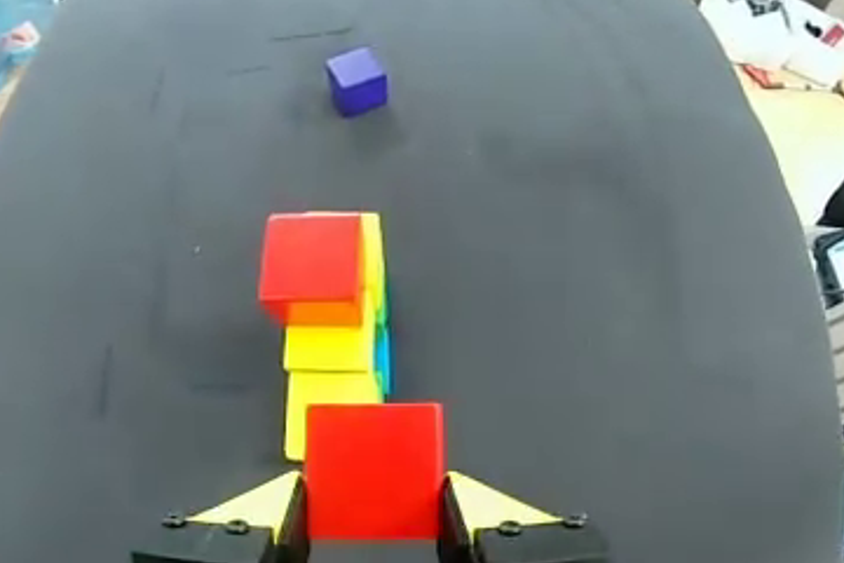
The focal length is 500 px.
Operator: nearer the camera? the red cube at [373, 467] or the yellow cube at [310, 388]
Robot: the red cube
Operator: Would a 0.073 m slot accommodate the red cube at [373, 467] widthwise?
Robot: yes
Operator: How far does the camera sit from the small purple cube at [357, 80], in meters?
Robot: 0.294 m
